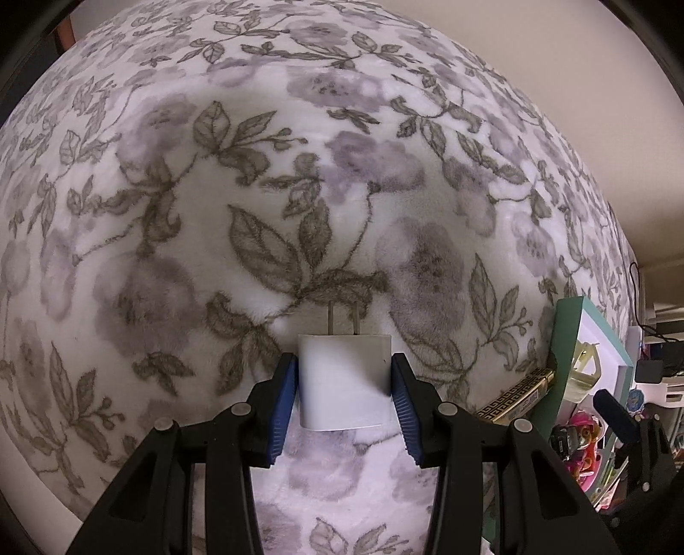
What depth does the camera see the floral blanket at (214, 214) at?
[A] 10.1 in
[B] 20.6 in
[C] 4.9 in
[C]

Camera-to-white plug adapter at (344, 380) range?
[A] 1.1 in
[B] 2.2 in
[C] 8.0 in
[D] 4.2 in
[D]

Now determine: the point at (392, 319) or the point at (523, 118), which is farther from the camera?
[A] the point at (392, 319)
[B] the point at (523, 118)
[B]

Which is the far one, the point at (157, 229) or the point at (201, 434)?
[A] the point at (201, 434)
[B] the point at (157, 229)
[B]

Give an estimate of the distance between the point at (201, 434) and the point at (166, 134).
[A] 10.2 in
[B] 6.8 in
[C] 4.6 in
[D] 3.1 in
[B]

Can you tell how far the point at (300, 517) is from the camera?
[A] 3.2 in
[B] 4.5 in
[B]

